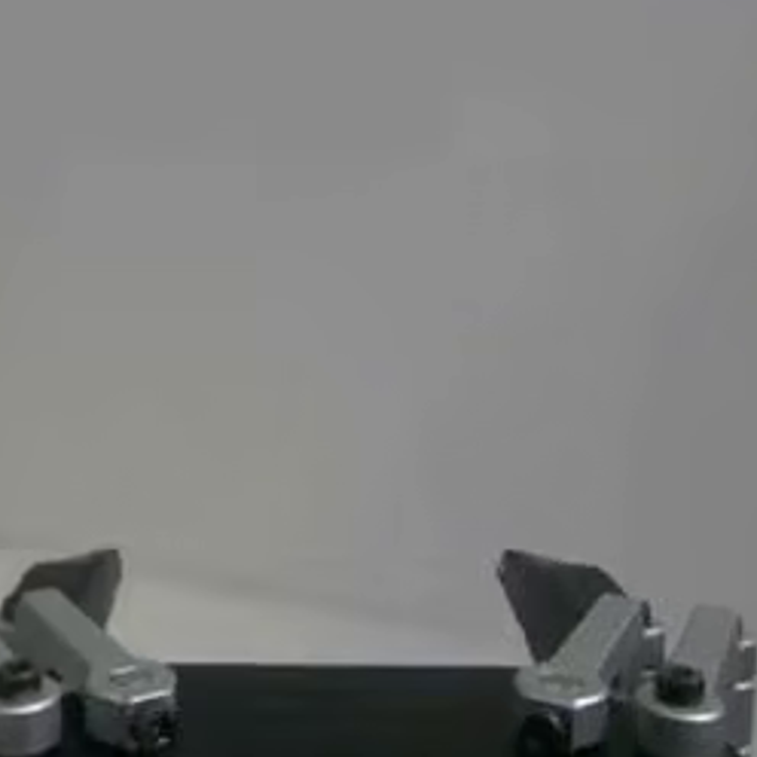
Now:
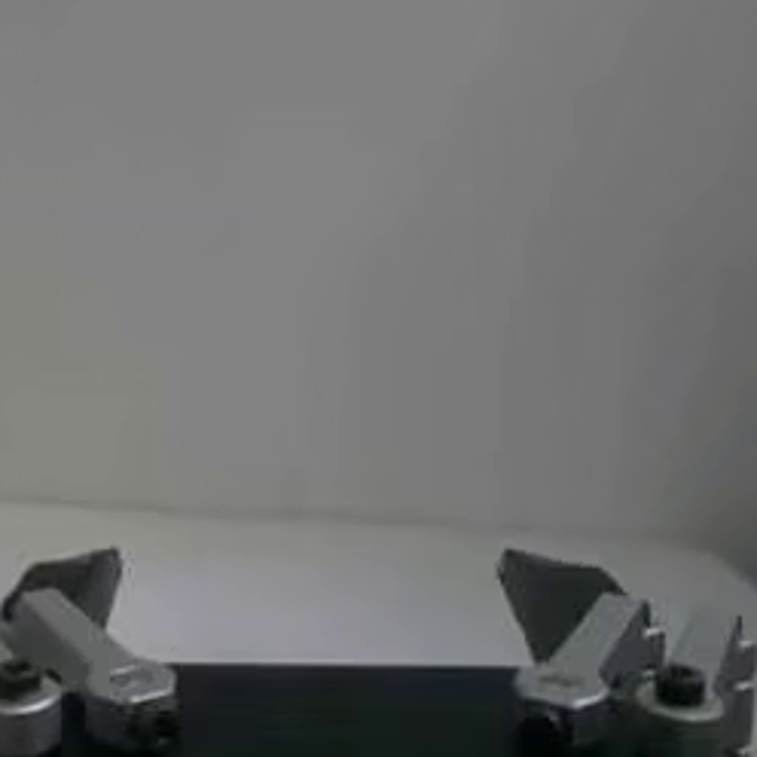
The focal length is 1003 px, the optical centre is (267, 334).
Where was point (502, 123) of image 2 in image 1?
[747, 123]
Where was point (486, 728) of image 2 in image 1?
on the gripper
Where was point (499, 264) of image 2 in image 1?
[735, 300]
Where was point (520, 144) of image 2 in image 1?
out of view
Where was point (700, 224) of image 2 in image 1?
out of view
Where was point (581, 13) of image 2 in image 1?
out of view
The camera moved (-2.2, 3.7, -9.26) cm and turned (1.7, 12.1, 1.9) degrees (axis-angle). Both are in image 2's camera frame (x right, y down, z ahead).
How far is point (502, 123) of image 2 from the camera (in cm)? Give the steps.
Match in image 1: (747, 123)
Lens distortion: small
Corrected for the turn = (747, 123) rotated by (-1.7, -12.1, -1.9) degrees = (499, 157)
Parallax in y = 157 − 123 = 34 px
Pixels from centre = 157 − 334 = -177 px
Depth = (focal length × move down − pixels from centre × move ahead) ÷ parallax = (1003 × 3.7 − (-177) × (-9.26)) ÷ 34 = (3711.1 − 1639.02) ÷ 34 = 2072.08 ÷ 34 = 60.9 cm
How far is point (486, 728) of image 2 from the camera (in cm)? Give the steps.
Match in image 1: it moves with the camera, so can't triangulate
Depth by eye ≈ 14.9 cm
